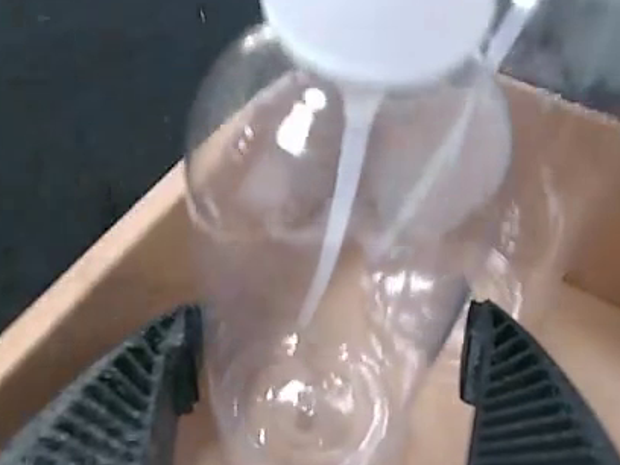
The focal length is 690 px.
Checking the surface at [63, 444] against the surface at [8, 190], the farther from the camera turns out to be the surface at [8, 190].
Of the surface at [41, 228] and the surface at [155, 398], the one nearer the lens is the surface at [155, 398].
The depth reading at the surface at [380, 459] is 15 cm.
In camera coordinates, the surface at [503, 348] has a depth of 12 cm.
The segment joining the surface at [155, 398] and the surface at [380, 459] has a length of 6 cm.
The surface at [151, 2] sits 26 cm from the camera.
